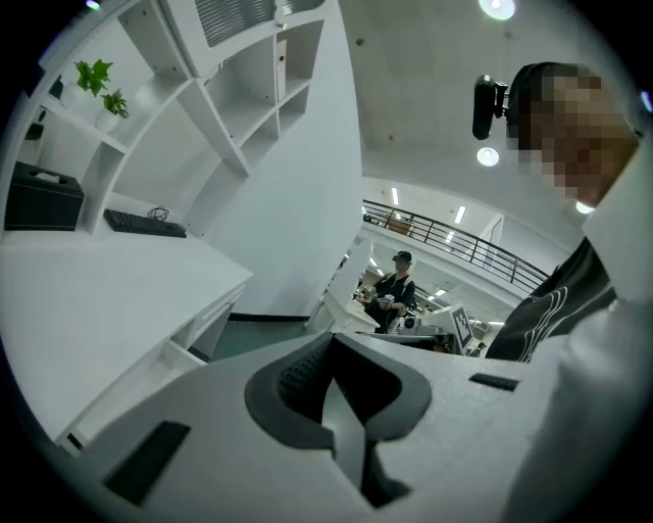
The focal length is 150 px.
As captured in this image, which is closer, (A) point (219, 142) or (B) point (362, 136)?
(A) point (219, 142)

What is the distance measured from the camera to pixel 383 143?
4207 mm

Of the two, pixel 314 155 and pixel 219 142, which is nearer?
pixel 219 142

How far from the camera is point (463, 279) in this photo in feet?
9.389

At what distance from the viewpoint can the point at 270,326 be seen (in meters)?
1.771

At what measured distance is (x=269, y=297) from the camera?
1662 millimetres

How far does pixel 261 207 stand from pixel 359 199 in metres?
1.507

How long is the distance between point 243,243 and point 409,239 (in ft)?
12.298

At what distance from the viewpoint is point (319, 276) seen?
7.245 feet

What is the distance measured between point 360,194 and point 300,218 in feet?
3.689

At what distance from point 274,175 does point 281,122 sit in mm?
378

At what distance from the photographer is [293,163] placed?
3.619ft

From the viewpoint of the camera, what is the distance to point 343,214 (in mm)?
1984

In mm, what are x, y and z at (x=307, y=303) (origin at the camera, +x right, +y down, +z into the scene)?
(-308, 672, 2293)

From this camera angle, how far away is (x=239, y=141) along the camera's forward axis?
20.56 inches

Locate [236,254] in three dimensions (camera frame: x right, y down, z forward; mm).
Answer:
(-733, -41, 1127)

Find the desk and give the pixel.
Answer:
(93, 286)

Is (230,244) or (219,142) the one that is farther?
(230,244)
